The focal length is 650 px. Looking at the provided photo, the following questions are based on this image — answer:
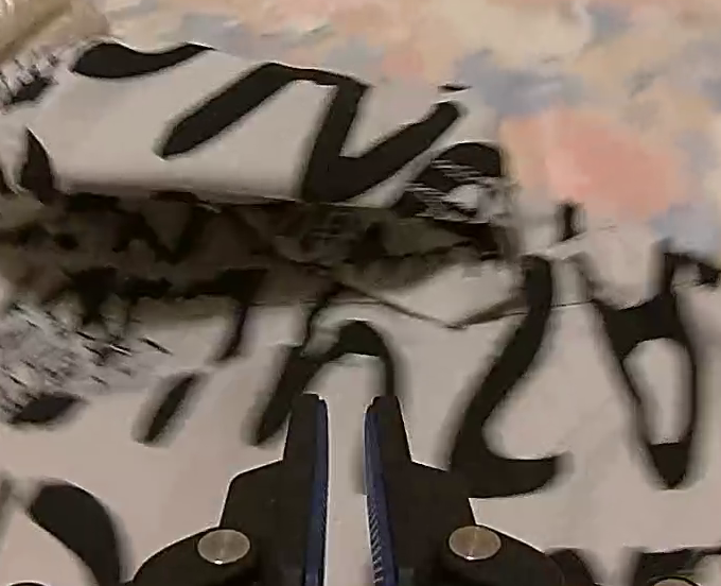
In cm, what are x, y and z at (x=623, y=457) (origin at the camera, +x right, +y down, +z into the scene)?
(9.8, 6.2, 22.3)

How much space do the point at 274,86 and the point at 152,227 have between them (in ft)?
0.316

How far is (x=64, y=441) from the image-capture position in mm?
264

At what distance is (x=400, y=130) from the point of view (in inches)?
10.62

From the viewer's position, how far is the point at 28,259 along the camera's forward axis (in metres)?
0.342

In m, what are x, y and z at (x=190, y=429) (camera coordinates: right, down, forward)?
(-0.071, 0.058, 0.263)

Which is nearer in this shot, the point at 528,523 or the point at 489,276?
the point at 528,523

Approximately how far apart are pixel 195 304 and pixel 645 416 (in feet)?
0.691

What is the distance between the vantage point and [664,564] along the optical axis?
0.613 ft

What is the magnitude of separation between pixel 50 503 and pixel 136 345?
8.9 centimetres

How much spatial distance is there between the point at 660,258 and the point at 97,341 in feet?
0.914

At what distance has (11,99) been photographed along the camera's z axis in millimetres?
292

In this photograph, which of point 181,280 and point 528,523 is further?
point 181,280

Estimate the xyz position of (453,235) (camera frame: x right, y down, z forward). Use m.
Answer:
(0.043, -0.027, 0.301)

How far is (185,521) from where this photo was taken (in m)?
0.231

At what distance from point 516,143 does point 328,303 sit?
165mm

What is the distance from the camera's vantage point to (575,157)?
363mm

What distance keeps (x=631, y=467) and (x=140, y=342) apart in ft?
0.734

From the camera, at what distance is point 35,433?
26.8 centimetres

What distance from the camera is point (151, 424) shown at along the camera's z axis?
26.7cm
